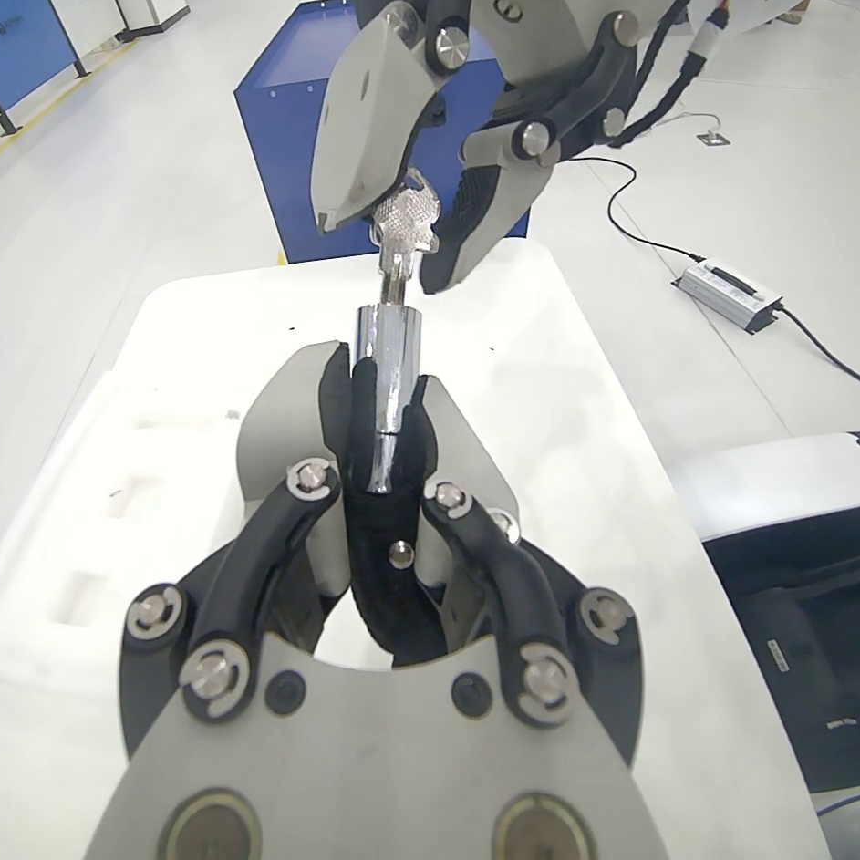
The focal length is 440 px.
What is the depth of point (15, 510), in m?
1.14
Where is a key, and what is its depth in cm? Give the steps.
Pixel: (402, 219)
Edge pixels: (373, 235), (434, 235)
Size in pixels = 434 - 373 = 61 px
Physical size ~ 1.7 cm
Distance = focal length * physical size / size in pixels = 440 * 1.7 / 61 = 12.3 cm
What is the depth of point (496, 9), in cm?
11.5
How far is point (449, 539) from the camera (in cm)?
8.1
